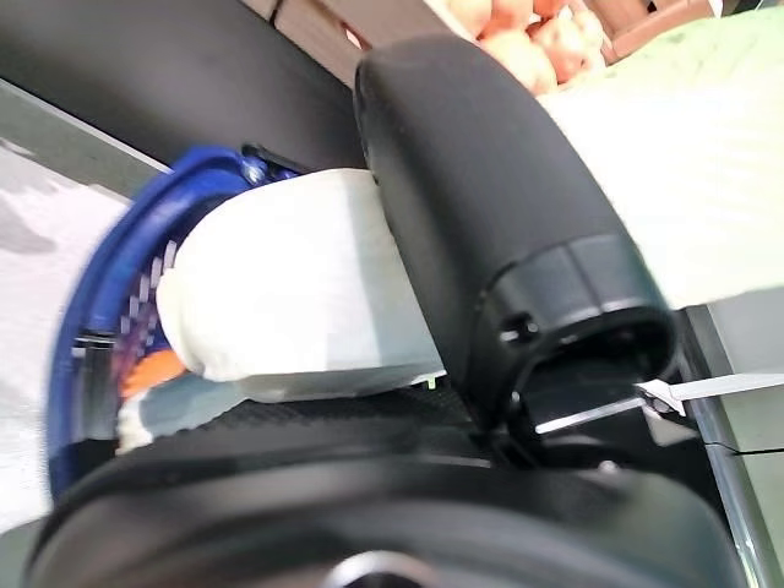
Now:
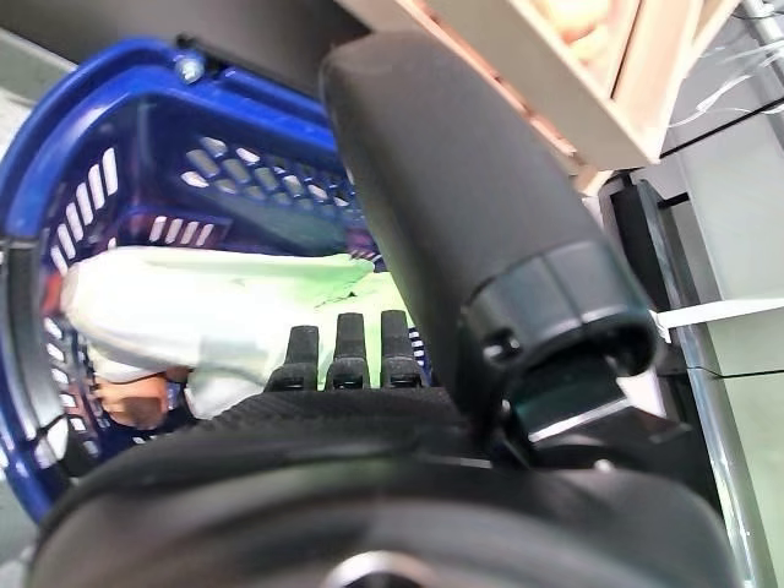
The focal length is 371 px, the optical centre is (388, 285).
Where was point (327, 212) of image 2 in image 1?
hidden
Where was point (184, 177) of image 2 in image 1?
hidden
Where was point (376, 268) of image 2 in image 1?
hidden
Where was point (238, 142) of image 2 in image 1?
hidden
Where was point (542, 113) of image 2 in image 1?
hidden
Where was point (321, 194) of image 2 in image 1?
hidden
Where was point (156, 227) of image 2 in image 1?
hidden
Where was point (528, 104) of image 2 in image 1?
hidden
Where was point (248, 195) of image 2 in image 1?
hidden
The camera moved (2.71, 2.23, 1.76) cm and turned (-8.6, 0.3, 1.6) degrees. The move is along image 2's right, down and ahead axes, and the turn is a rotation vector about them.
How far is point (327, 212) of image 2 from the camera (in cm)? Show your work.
Same point in image 1: hidden, so can't triangulate
Estimated depth ≈ 42.3 cm
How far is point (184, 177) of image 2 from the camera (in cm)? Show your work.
Same point in image 1: hidden, so can't triangulate
Estimated depth ≈ 32.7 cm
